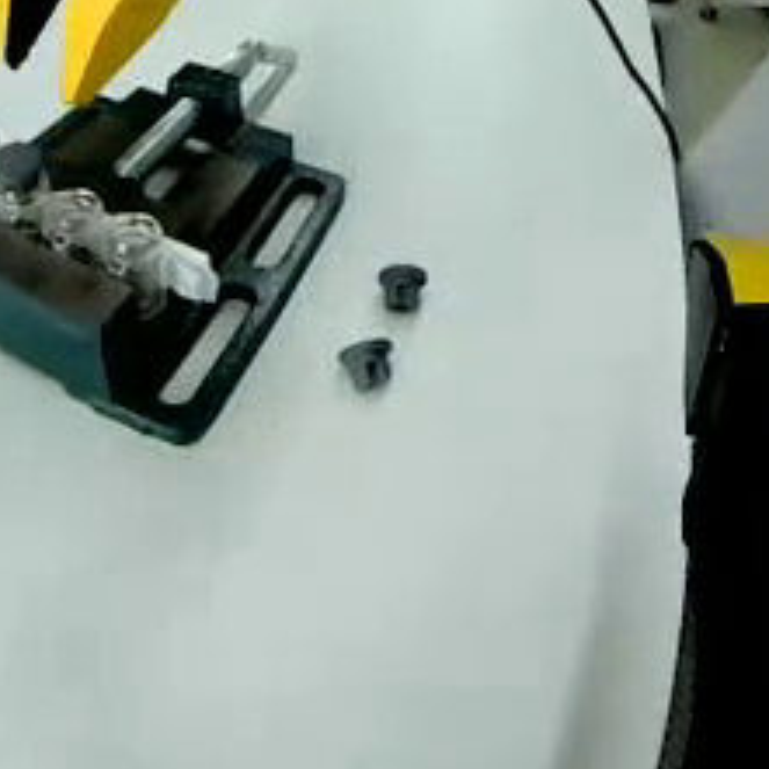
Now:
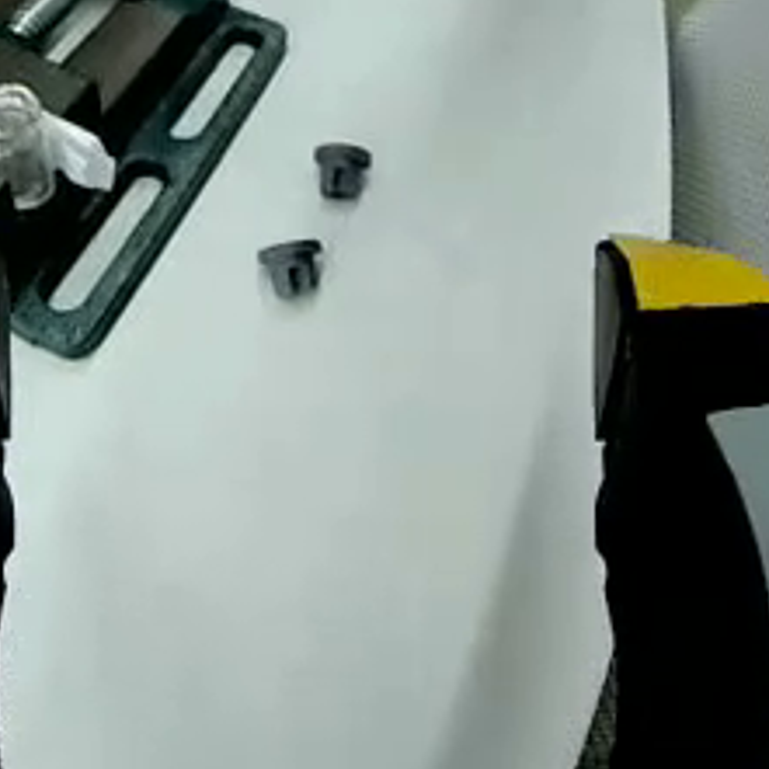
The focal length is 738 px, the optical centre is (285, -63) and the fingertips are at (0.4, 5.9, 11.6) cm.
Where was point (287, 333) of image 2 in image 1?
[368, 417]
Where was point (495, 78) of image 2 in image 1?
[530, 208]
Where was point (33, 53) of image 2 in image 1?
[138, 193]
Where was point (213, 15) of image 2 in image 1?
[281, 168]
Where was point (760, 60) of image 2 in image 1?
[761, 189]
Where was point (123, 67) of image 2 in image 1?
[213, 208]
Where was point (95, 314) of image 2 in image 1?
[202, 408]
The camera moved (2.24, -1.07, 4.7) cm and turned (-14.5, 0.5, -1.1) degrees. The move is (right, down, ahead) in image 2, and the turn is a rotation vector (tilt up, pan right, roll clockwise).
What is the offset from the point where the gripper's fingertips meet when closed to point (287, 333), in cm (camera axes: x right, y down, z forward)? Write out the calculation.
Same point in image 1: (368, 417)
Lens distortion: too large to triangulate
Estimated depth ≈ 19.0 cm
Right of the camera ≈ 0.0 cm
Down from the camera ≈ 11.4 cm
From the fingertips = (right, down, depth) − fingertips = (0.0, 11.4, 19.0) − (0.4, 5.9, 11.6) = (-0.4, 5.5, 7.4) cm
Between the fingers? no
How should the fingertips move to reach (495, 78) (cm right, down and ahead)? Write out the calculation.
Same point in image 1: (530, 208)
Lens distortion: too large to triangulate
Estimated depth ≈ 28.9 cm
Right of the camera ≈ 8.6 cm
Down from the camera ≈ 5.7 cm
From the fingertips = (right, down, depth) − fingertips = (8.6, 5.7, 28.9) − (0.4, 5.9, 11.6) = (8.2, -0.2, 17.3) cm
Between the fingers? no
